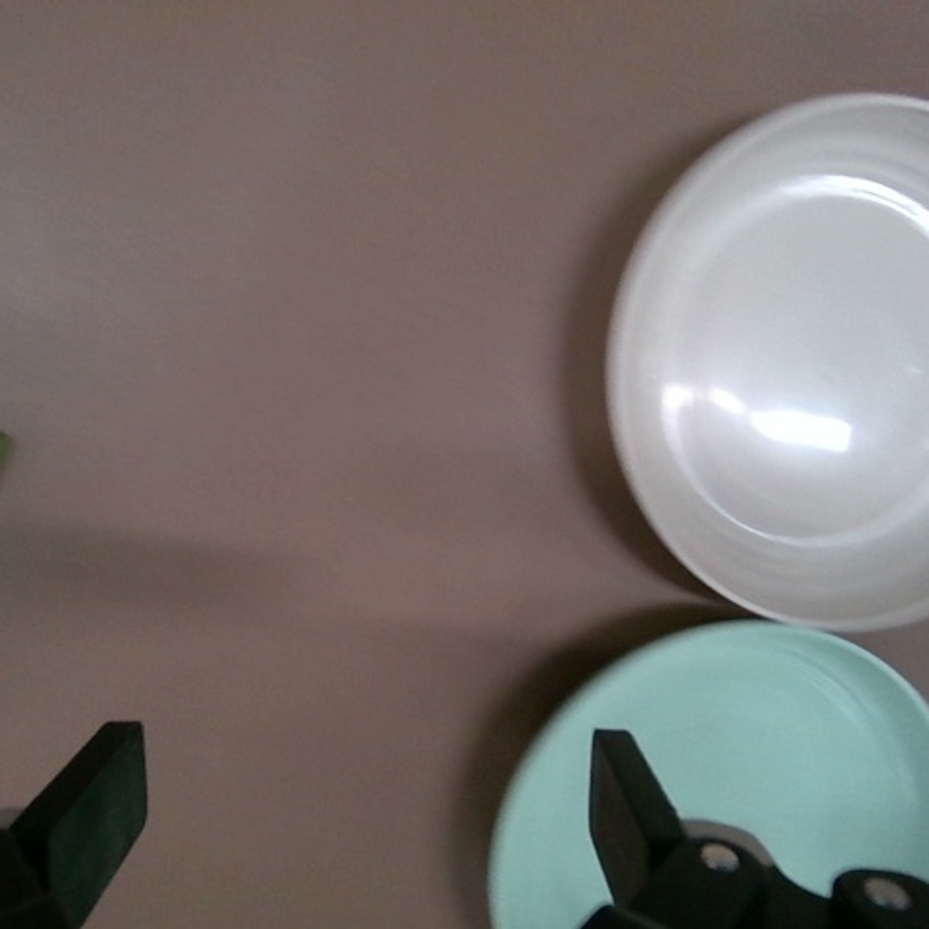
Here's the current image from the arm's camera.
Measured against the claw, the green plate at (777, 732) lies right.
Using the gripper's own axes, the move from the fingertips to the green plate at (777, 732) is 16.6 cm to the right, 6.2 cm down and 15.7 cm forward.
